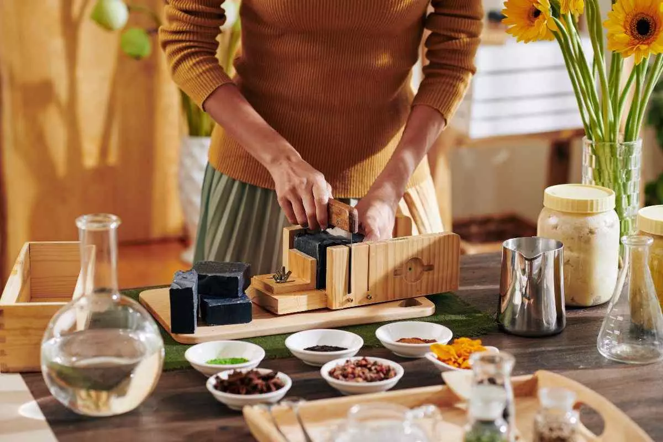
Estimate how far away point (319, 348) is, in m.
1.854
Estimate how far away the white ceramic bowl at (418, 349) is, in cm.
188.9
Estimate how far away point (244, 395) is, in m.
1.686
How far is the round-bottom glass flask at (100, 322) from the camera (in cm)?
166.9
